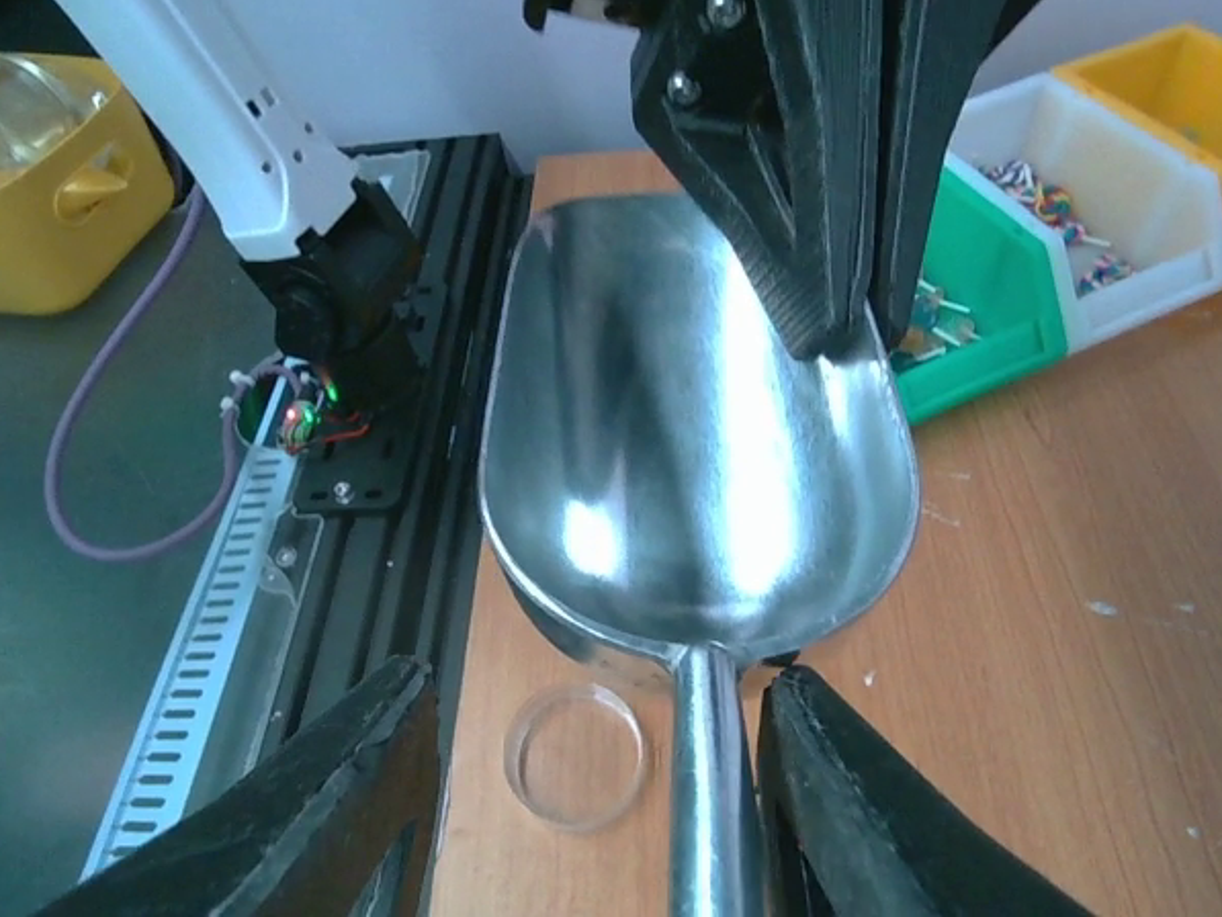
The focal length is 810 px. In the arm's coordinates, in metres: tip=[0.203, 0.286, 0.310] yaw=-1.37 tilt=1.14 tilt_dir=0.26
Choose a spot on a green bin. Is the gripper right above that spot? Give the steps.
Green bin: pixel (995, 334)
Going straight down, the gripper lands: below the picture
Error right in the picture: about 0.191 m
Error up in the picture: about 0.296 m
Picture right, in the arm's axes = (cos(yaw), sin(yaw)) = (cos(-1.37), sin(-1.37)) = (0.199, -0.980)
Picture up, in the arm's axes = (-sin(yaw), cos(yaw)) = (0.980, 0.199)
Move = error right * picture right + error up * picture up = 0.191 * (0.199, -0.980) + 0.296 * (0.980, 0.199) = (0.328, -0.128) m
Goal = tip + move = (0.203, 0.286) + (0.328, -0.128) = (0.531, 0.158) m
Distance to move = sqrt(0.328^2 + (-0.128)^2) = 0.352 m
Lined up (within 0.02 m)? 0.352 >= 0.02, so no
